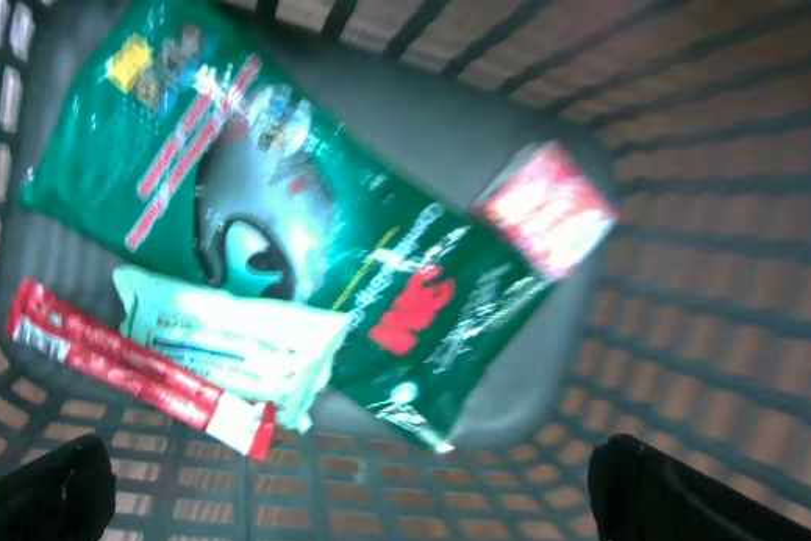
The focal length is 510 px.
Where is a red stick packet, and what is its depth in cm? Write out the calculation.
Position in the image: (50, 327)
Edges: (12, 305), (272, 435)
Size in the image = √((272 - 12)² + (435 - 305)²) = 291 px
Real size ≈ 15.4 cm
Distance from the camera = focal length × real size / size in the image = 510 × 15.4 / 291 = 27.0 cm
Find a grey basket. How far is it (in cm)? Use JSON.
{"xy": [686, 349], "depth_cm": 28.0}
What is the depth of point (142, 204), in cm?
25.7
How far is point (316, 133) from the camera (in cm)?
26.7
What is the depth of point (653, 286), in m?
0.305
